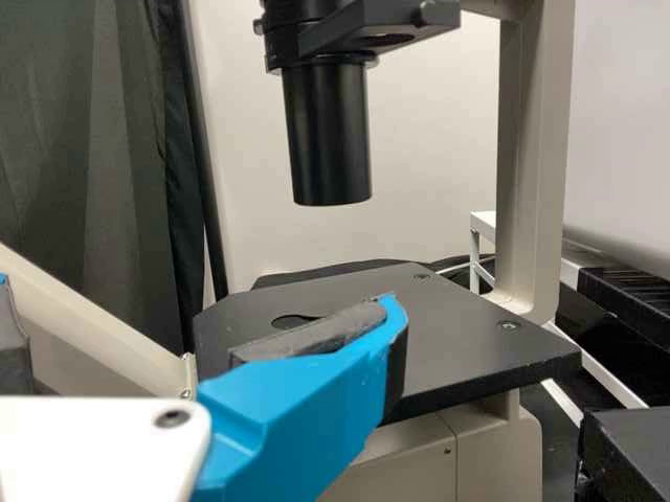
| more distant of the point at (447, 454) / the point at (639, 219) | The point at (639, 219) |
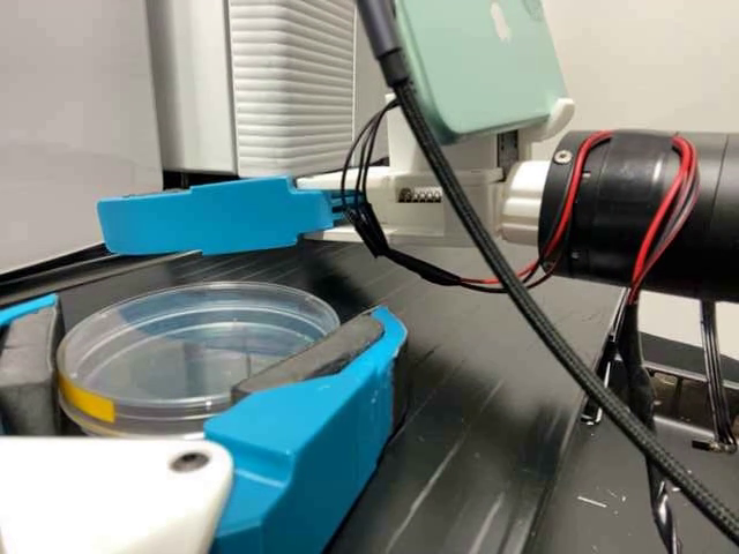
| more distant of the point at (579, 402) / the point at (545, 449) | The point at (579, 402) |
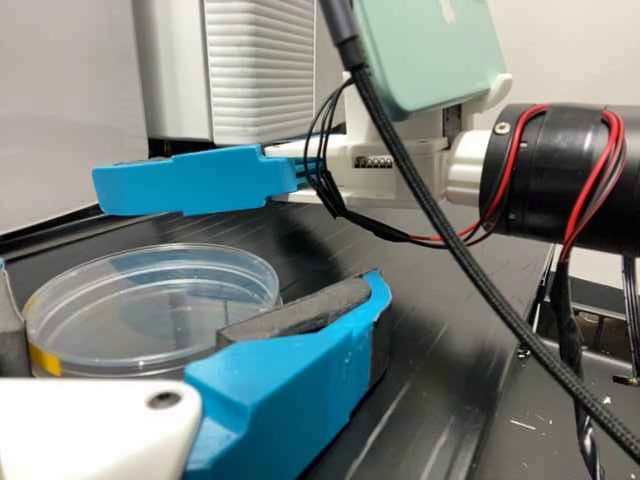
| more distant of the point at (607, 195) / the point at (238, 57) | The point at (238, 57) |
